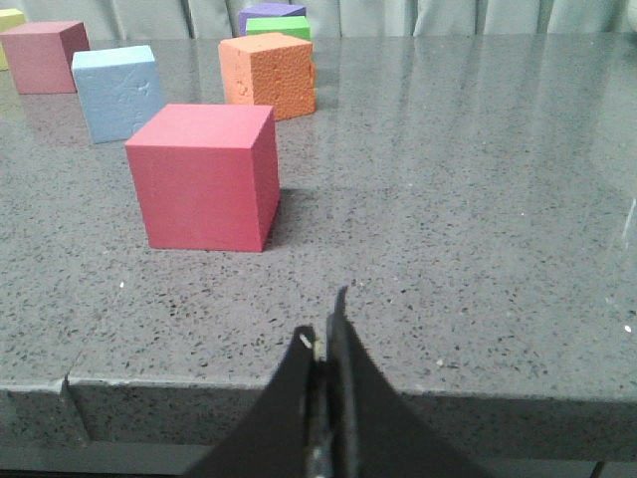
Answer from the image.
In a camera frame with z pointing forward, is the z-offset from the large red cube at column 202, row 159 to the smoother block at column 269, row 67 positive or negative? -> positive
Sweeping your gaze down the frame from its upper edge, which would you notice first, the large red cube at column 202, row 159 or the bumpy top block at column 291, row 25? -> the bumpy top block
Viewing this photo upside down, on which side of the bumpy top block at column 291, row 25 does the blue block at column 117, row 85 appear: right or left? -> right
